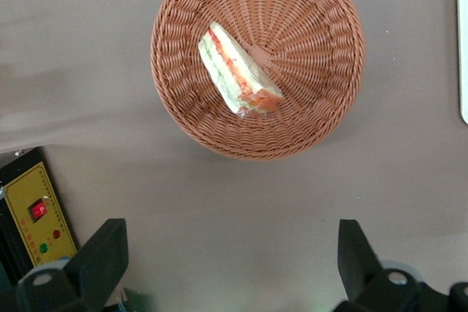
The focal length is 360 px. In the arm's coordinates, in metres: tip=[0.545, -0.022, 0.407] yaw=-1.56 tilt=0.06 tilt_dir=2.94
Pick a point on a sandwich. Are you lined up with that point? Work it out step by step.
Sandwich: pixel (237, 72)
Spot straight below the gripper: (254, 101)
Offset right in the picture ≈ -0.022 m
Offset up in the picture ≈ 0.032 m
Picture right, in the arm's axes = (cos(yaw), sin(yaw)) = (cos(-1.56), sin(-1.56)) = (0.011, -1.000)
Picture up, in the arm's axes = (-sin(yaw), cos(yaw)) = (1.000, 0.011)
Move = offset right × picture right + offset up × picture up = -0.022 × (0.011, -1.000) + 0.032 × (1.000, 0.011) = (0.032, 0.022) m
New position = tip + move = (0.545, -0.022) + (0.032, 0.022) = (0.577, 0.000) m
Distance to move = √(0.032² + 0.022²) = 0.039 m
Lined up (within 0.02 m)? 0.039 ≥ 0.02, so no
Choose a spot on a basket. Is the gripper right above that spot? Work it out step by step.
Basket: pixel (316, 20)
Spot straight below the gripper: (254, 101)
Offset right in the picture ≈ 0.087 m
Offset up in the picture ≈ 0.095 m
Picture right, in the arm's axes = (cos(yaw), sin(yaw)) = (cos(-1.56), sin(-1.56)) = (0.011, -1.000)
Picture up, in the arm's axes = (-sin(yaw), cos(yaw)) = (1.000, 0.011)
Move = offset right × picture right + offset up × picture up = 0.087 × (0.011, -1.000) + 0.095 × (1.000, 0.011) = (0.096, -0.086) m
New position = tip + move = (0.545, -0.022) + (0.096, -0.086) = (0.641, -0.108) m
Distance to move = √(0.096² + (-0.086)²) = 0.129 m
Lined up (within 0.02 m)? 0.129 ≥ 0.02, so no
